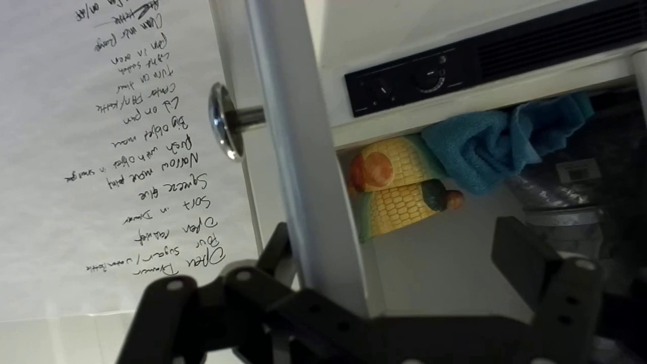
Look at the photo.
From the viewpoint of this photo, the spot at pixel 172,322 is 91 mm away.
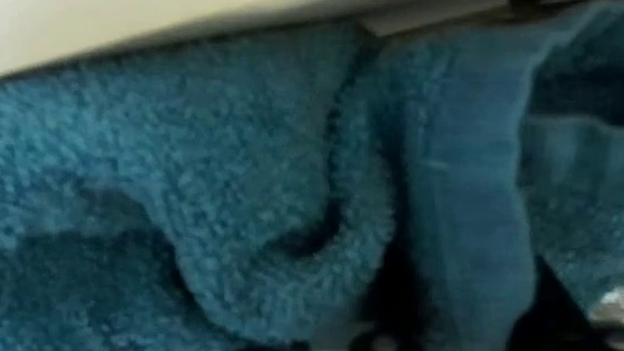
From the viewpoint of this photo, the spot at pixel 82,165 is 129 mm away.
